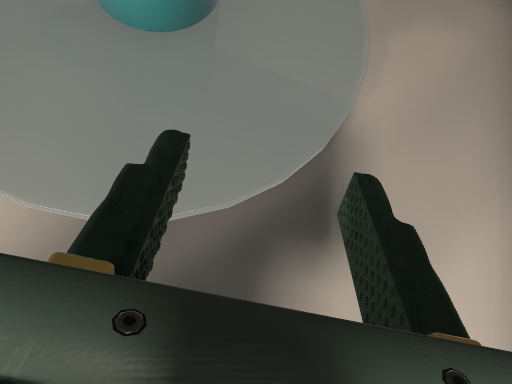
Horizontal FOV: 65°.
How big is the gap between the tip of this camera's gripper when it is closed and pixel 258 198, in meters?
0.060

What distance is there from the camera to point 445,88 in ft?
0.853

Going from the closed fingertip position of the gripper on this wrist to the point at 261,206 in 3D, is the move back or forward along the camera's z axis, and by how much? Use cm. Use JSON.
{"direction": "forward", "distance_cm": 5.8}

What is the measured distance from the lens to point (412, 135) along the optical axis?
9.54 inches

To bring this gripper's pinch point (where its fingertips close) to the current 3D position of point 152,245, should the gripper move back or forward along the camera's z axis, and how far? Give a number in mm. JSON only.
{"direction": "back", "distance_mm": 52}

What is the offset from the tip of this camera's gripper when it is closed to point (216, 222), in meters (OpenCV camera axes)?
(-0.024, 0.022, 0.051)

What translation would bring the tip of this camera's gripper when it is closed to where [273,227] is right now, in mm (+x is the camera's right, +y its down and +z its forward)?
(5, 24, 55)

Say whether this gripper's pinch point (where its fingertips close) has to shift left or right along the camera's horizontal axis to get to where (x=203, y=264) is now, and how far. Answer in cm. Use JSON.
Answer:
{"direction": "left", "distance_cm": 3.0}

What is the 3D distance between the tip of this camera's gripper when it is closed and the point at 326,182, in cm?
7.7

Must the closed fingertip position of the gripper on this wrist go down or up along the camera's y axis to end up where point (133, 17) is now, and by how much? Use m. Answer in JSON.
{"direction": "up", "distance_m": 0.086}

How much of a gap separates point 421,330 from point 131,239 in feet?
0.221

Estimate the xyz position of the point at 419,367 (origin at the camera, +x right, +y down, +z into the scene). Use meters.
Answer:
(0.025, 0.027, 0.063)

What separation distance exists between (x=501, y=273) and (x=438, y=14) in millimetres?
181

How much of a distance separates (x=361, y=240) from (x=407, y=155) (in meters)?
0.127

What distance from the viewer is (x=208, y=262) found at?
0.196 metres

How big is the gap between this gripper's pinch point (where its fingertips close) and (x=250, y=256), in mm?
61

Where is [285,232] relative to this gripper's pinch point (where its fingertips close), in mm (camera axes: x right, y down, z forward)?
(11, 27, 55)

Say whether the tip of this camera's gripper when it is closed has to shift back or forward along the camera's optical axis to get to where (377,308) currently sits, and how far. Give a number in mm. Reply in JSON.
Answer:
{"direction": "back", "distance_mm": 46}

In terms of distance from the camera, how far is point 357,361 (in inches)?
2.41

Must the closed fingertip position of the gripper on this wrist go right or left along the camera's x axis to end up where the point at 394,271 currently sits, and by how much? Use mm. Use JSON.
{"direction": "right", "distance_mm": 31}
